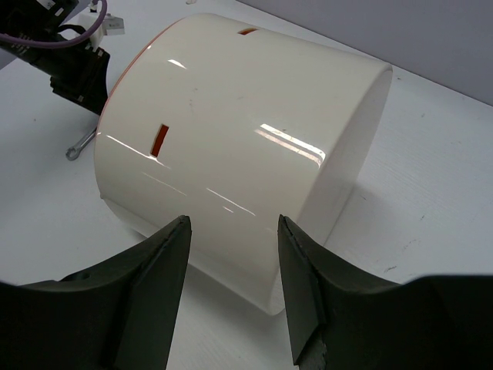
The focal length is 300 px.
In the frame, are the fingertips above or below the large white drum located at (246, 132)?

below

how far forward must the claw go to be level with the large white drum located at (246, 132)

6.5cm

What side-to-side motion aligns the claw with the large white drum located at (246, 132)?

0.6cm to the right

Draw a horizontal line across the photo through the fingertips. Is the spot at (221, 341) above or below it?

below

